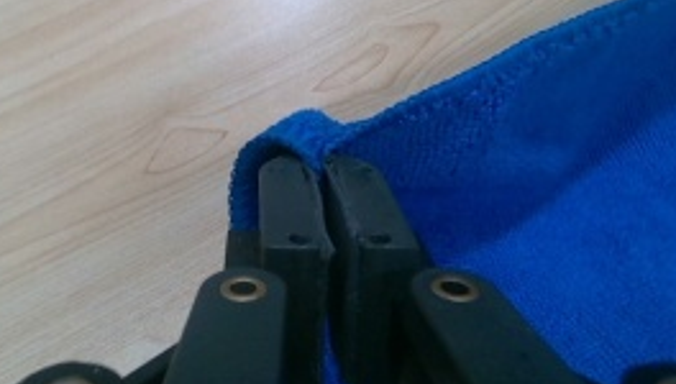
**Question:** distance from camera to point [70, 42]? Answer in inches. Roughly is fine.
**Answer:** 8 in

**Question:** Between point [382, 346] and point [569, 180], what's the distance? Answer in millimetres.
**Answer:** 135 mm

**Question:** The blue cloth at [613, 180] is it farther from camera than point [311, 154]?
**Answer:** yes

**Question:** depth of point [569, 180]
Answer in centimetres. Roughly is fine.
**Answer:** 20 cm

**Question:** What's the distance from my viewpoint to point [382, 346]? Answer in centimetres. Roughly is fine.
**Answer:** 8 cm

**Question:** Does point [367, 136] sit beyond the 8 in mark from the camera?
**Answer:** no

